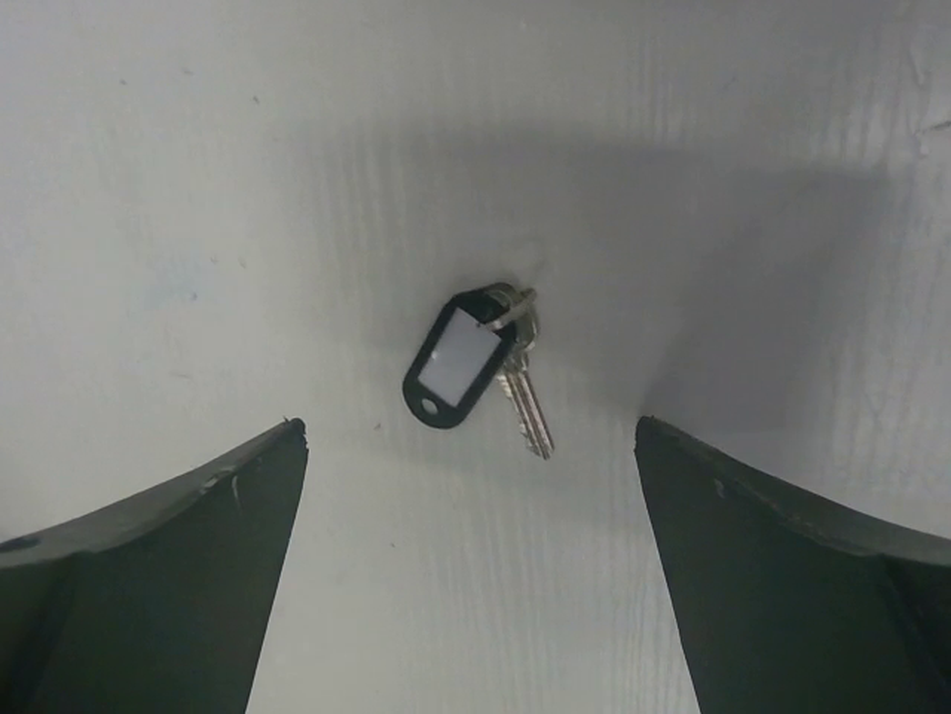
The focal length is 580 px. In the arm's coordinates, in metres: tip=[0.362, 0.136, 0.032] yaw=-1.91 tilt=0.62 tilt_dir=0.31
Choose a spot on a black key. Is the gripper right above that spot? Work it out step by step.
Black key: at (462, 357)
Where the gripper would land: (500, 400)
Gap right in the picture ~ -0.011 m
Gap up in the picture ~ 0.011 m
Picture right, in the arm's axes = (cos(yaw), sin(yaw)) = (cos(-1.91), sin(-1.91)) = (-0.333, -0.943)
Picture up, in the arm's axes = (-sin(yaw), cos(yaw)) = (0.943, -0.333)
Move = gap right * picture right + gap up * picture up = -0.011 * (-0.333, -0.943) + 0.011 * (0.943, -0.333) = (0.014, 0.007) m
New position = tip + move = (0.362, 0.136) + (0.014, 0.007) = (0.376, 0.143) m
Distance to move = sqrt(0.014**2 + 0.007**2) = 0.016 m
Lined up (within 0.02 m)? 0.016 < 0.02, so yes
